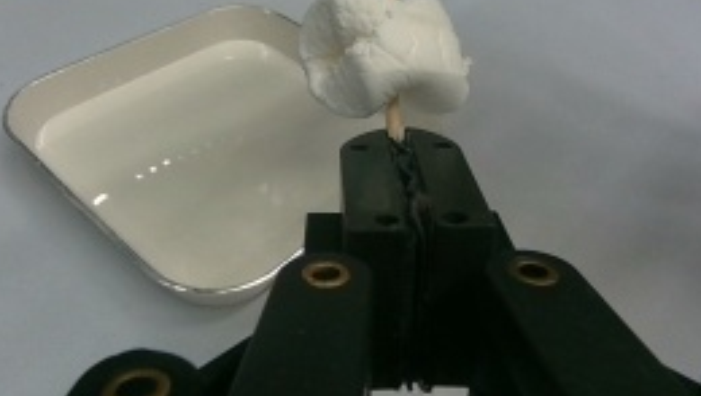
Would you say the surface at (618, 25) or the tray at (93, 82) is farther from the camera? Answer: The surface at (618, 25) is the farther one.
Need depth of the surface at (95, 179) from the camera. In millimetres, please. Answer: The depth is 241 millimetres.
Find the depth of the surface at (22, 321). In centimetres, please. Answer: I'd estimate 19.6 centimetres.
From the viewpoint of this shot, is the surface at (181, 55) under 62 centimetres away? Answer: yep
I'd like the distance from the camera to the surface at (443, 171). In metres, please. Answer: Estimated at 0.093 metres.
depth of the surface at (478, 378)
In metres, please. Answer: The depth is 0.080 metres.
